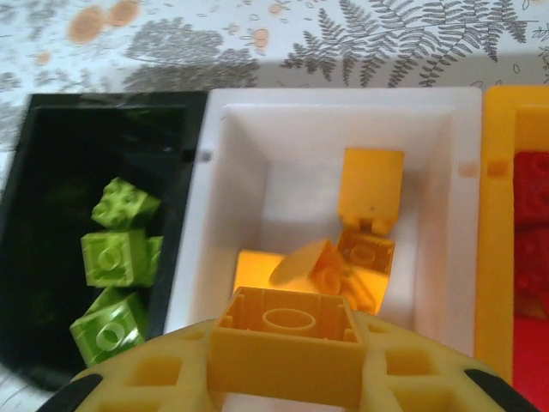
With the black container @ [82, 141] as reference, answer right or left: where is the white container @ [273, 143] in the image?
Answer: right
Is the gripper opening of 7 cm wide enough to fit around the orange lego @ [369, 205]? True or false?
Answer: true
which way does the orange lego @ [369, 205] move in the image to get to the white container @ [273, 143], up or down?
Answer: up
left or right: which way does the white container @ [273, 143] go to reach the orange lego @ [369, 205]?
Answer: right
The black container @ [82, 141] doesn't move. Which direction in the frame, up or down, does the orange lego @ [369, 205] have to travel to reach it?
Answer: up
